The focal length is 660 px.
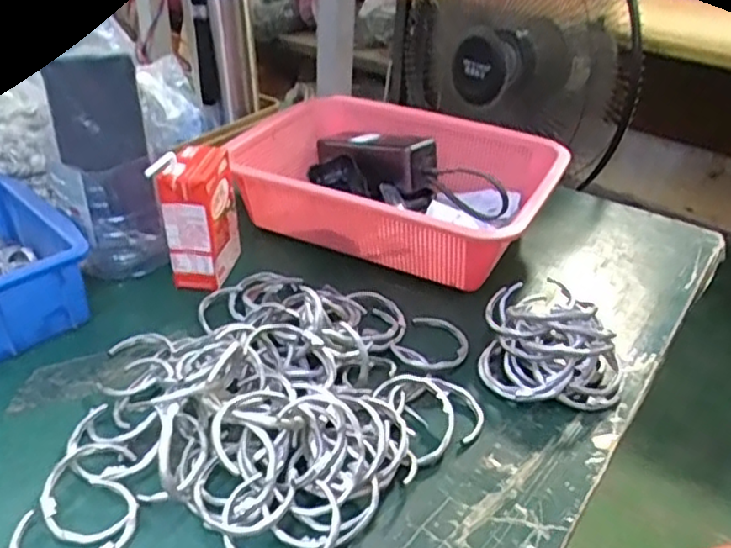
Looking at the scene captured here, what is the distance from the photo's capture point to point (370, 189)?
2.133 ft

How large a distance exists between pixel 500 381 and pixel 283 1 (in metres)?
1.72

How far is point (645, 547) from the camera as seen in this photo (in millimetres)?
1174

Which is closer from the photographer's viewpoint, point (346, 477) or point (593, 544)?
point (346, 477)

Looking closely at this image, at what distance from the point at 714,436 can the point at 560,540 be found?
129.5cm

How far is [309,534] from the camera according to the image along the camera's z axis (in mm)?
379

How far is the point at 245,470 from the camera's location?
394 mm

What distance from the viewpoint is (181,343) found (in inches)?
19.63

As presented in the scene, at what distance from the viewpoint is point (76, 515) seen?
0.38 metres

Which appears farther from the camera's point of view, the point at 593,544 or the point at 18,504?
the point at 593,544

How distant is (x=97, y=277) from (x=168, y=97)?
297 millimetres

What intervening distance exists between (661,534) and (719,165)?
1048 millimetres

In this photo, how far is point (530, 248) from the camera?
634 millimetres

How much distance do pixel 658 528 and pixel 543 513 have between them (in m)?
0.98

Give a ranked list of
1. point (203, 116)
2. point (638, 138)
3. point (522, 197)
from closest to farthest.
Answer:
point (522, 197) → point (203, 116) → point (638, 138)

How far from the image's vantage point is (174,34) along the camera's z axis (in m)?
0.90

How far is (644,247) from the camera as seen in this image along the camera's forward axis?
63.6 cm

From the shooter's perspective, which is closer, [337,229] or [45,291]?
[45,291]

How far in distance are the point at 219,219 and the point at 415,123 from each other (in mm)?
262

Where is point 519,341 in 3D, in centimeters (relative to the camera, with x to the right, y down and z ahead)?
(11.3, 5.0, 48.4)

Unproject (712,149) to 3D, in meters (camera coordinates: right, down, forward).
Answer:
(0.922, -0.332, 1.749)

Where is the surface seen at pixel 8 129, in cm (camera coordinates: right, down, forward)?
(-34.1, -13.9, 62.9)

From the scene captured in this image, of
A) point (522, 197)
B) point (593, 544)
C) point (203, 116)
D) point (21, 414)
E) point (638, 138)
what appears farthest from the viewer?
point (638, 138)
